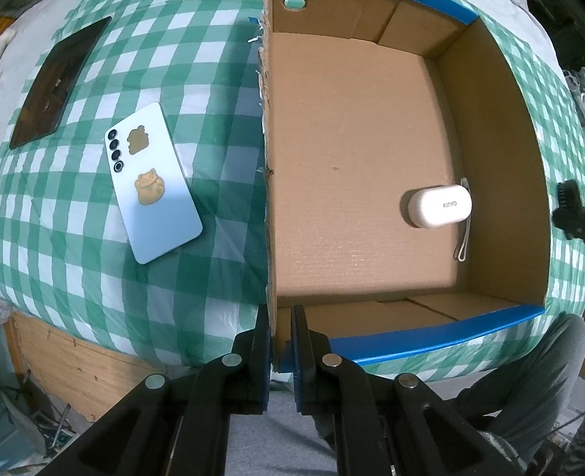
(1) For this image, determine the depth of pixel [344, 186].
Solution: Roughly 22.0 cm from the viewpoint.
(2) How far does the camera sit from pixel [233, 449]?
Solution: Roughly 14.1 cm.
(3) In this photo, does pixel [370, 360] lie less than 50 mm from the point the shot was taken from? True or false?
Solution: False.
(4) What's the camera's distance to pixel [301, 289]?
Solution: Around 21.4 cm.
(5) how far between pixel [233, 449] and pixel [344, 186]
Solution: Close to 24.5 cm.
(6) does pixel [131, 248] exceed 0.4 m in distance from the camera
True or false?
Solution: False.
